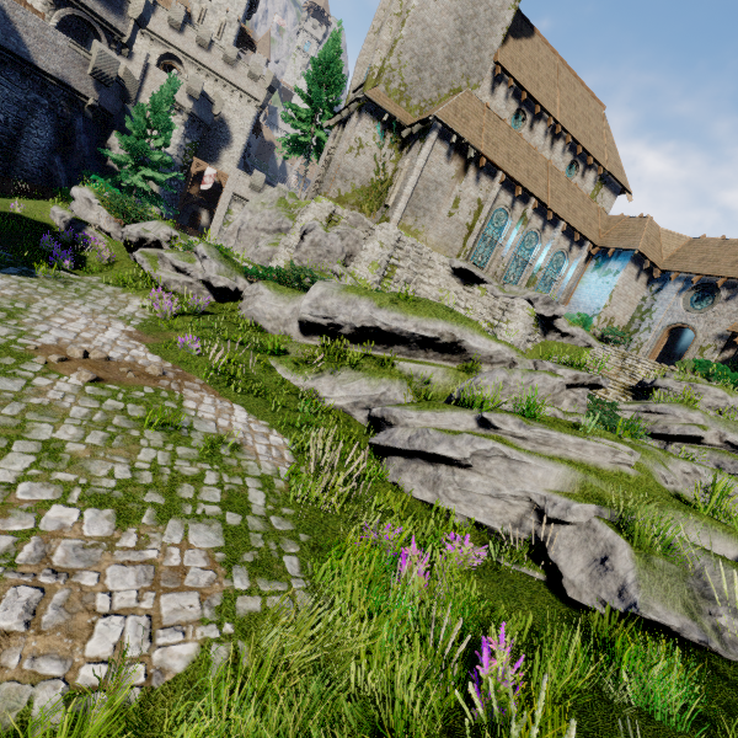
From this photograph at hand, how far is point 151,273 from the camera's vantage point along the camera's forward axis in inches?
557

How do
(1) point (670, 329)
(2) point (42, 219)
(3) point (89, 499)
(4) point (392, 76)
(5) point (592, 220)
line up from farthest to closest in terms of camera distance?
(5) point (592, 220) > (1) point (670, 329) > (4) point (392, 76) > (2) point (42, 219) > (3) point (89, 499)

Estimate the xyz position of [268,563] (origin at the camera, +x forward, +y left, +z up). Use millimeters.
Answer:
(4574, 1159, -2266)

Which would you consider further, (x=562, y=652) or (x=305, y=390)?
(x=305, y=390)

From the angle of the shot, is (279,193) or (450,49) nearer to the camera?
(450,49)

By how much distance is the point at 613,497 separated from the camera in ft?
19.3

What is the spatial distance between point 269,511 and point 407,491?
3126 mm

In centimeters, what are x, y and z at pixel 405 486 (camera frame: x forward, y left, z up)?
(787, -73, -236)

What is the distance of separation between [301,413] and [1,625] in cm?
633

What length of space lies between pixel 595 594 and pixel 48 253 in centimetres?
1970

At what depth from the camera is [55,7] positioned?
28.0 m

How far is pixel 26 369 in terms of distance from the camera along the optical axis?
6.34 metres

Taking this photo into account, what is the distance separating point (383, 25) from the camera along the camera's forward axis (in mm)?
22301

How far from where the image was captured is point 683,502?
7109mm

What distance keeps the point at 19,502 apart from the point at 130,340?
6.16m

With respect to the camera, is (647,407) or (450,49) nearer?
(647,407)

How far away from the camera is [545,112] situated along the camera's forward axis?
85.0 ft

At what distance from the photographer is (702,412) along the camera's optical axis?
14.1 metres

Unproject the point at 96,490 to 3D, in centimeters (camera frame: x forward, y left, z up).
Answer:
(457, 312, -140)

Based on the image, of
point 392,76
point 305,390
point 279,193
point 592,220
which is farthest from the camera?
point 279,193

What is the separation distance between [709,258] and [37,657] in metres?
33.3

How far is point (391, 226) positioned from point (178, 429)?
17.7m

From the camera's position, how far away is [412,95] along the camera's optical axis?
22.8 meters
